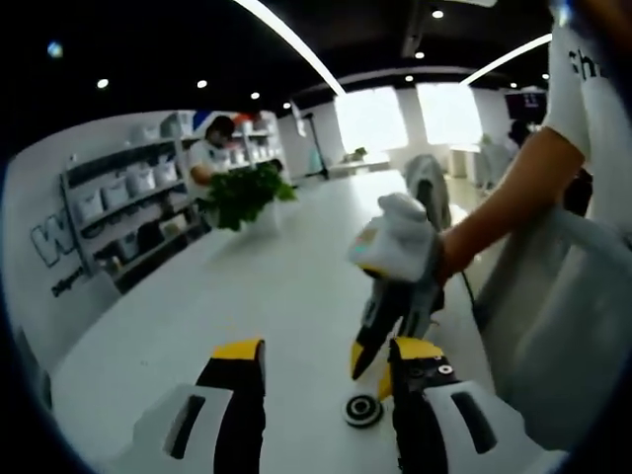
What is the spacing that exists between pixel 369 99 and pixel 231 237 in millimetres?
4881

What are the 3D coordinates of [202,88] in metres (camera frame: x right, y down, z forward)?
(-2.011, -2.607, 2.385)

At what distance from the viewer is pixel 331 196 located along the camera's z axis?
1.245 m

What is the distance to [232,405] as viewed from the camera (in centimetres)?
5.1

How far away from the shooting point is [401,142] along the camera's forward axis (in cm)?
428.1

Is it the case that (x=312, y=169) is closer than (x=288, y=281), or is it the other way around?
(x=288, y=281)

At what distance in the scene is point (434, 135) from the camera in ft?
13.000

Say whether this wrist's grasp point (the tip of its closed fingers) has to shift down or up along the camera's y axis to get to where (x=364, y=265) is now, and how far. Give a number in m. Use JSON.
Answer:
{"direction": "up", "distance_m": 0.040}

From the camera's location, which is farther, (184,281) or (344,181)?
(344,181)

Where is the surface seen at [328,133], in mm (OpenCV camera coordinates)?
(143, -2690, 4679)

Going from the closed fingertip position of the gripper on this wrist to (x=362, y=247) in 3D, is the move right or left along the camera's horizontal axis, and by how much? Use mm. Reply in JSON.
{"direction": "right", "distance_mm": 31}

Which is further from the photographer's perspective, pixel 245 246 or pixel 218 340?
pixel 245 246

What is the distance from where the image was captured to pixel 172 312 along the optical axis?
0.434 meters

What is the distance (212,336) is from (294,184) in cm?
192.8

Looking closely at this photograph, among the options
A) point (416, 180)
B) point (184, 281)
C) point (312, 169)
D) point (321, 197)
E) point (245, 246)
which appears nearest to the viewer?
point (184, 281)

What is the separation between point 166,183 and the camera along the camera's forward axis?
171.3 centimetres

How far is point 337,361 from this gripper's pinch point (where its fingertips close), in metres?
0.167

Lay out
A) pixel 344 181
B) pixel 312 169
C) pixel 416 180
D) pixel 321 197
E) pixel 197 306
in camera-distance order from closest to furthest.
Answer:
pixel 197 306, pixel 416 180, pixel 321 197, pixel 344 181, pixel 312 169

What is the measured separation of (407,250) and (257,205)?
2.115 ft

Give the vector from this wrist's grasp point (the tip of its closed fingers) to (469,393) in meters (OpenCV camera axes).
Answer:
(0.047, -0.007, -0.071)

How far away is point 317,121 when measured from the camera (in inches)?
182.83

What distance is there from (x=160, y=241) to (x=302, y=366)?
218.8 cm

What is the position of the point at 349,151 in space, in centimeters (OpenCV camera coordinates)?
(64.0, -221.4, 471.7)

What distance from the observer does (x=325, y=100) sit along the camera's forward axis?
4347mm

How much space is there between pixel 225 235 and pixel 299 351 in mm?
886

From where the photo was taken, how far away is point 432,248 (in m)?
0.168

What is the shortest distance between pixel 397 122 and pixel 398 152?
73.6 cm
